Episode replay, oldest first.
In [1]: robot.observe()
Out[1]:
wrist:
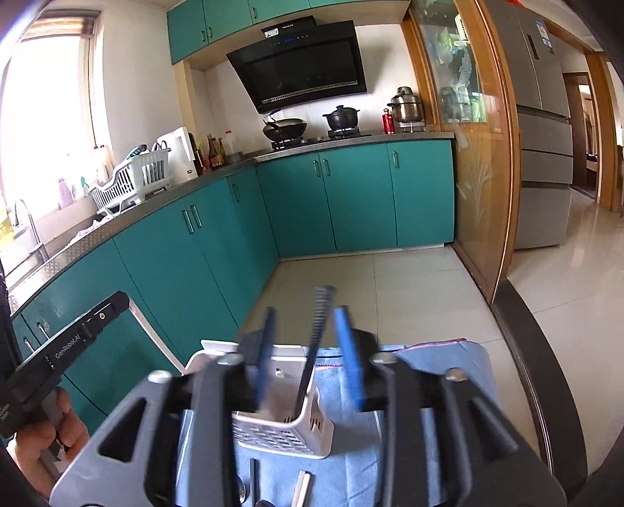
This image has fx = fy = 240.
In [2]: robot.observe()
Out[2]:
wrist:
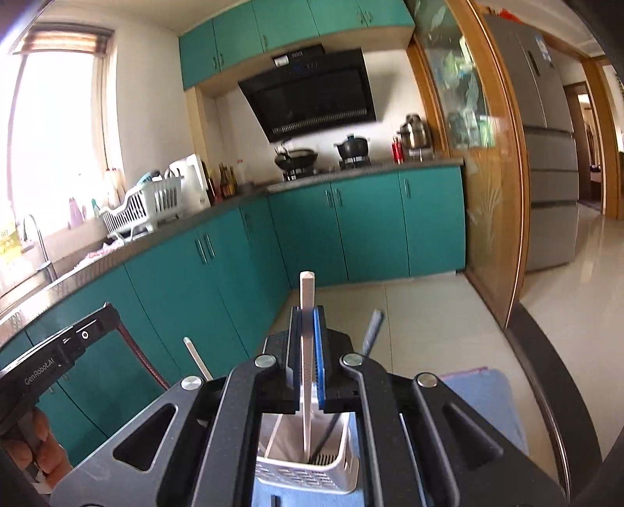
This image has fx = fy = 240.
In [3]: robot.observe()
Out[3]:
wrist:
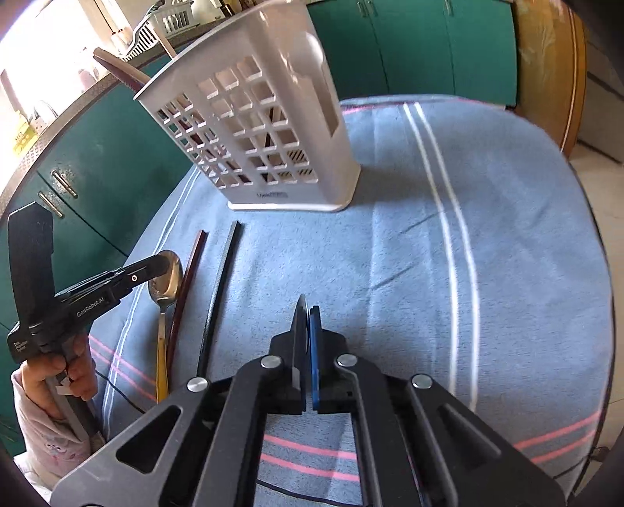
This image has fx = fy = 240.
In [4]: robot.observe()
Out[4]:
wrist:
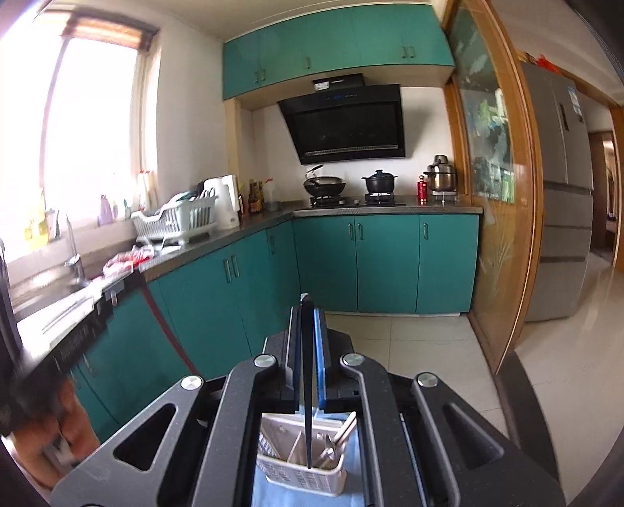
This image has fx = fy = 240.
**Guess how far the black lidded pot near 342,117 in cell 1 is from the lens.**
56.1 inches.

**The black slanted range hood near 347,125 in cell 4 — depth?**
64.1 inches.

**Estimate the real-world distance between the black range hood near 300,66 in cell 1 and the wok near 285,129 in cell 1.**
20.9 inches.

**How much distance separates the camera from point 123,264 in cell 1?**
21.9 inches.

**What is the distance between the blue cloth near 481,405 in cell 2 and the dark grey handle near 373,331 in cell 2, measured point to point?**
10.9 inches.

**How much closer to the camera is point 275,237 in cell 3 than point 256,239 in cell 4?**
39.8 inches.

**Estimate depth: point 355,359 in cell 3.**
3.1 inches.

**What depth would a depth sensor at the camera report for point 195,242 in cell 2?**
33.6 inches.

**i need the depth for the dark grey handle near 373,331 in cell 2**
6.7 inches.

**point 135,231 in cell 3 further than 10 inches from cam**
Yes.

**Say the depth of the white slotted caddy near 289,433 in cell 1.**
6.9 inches.

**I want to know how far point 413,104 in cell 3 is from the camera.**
8.6 inches.

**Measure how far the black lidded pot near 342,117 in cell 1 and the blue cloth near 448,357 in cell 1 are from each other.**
61.1 inches.

